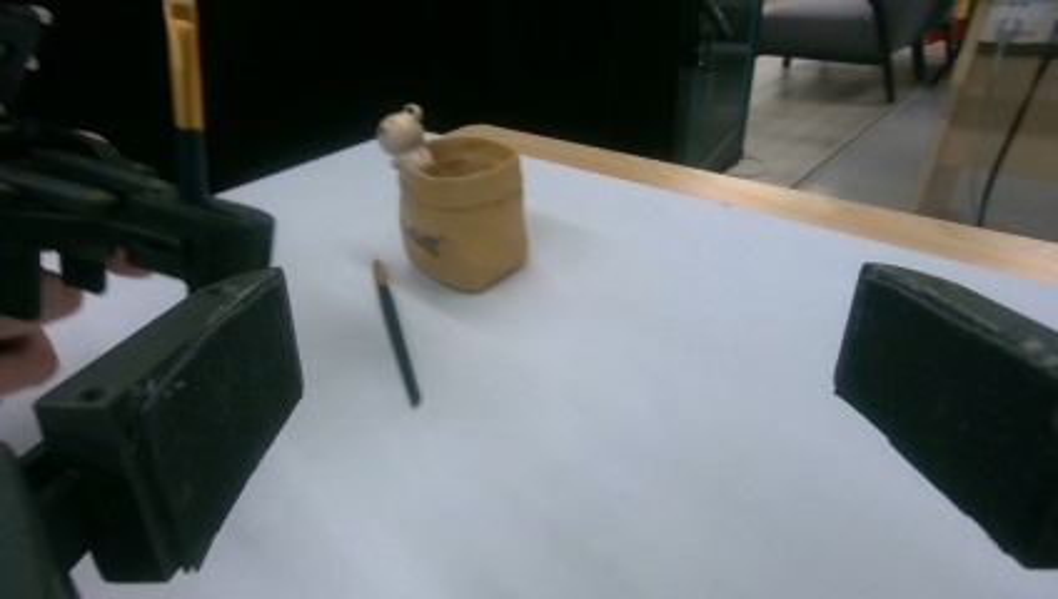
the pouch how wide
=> Looks like 75mm.
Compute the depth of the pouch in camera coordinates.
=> Roughly 310mm from the viewpoint.
